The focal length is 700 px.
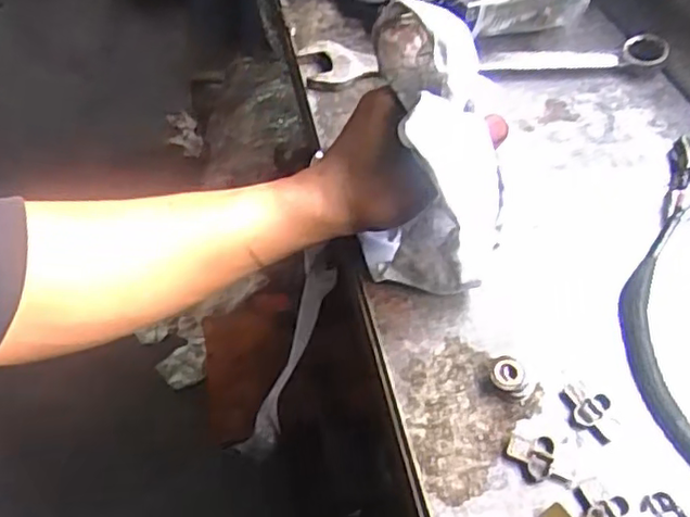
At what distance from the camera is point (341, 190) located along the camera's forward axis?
0.40 metres

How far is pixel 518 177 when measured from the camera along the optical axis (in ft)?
1.52

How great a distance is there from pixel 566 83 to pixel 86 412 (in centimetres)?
116.6

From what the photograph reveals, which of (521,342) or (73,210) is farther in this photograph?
(521,342)

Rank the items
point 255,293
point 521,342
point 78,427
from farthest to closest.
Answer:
point 78,427, point 255,293, point 521,342

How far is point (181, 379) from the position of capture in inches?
53.18

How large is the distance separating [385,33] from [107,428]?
45.73 inches

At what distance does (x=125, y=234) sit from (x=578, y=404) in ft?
0.85

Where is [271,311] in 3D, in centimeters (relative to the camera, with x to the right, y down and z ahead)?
(-10.0, 7.2, 96.3)

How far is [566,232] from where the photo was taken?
1.501 feet

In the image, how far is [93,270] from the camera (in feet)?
1.17

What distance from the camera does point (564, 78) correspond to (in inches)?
20.75

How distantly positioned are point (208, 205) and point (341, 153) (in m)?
0.08

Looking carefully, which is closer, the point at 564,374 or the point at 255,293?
the point at 564,374

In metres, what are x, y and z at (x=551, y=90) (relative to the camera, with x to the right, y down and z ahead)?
(0.152, -0.123, 0.517)

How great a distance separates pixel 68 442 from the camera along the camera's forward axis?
52.90 inches

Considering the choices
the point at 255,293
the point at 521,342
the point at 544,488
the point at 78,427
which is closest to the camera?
the point at 544,488

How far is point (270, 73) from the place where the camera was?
0.94 meters

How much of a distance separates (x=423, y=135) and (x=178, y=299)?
158 millimetres

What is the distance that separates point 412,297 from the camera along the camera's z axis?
1.368ft

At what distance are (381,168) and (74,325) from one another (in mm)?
181

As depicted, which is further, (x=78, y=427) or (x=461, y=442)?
(x=78, y=427)

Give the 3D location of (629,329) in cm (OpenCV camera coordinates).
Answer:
(16.4, 4.1, 40.6)
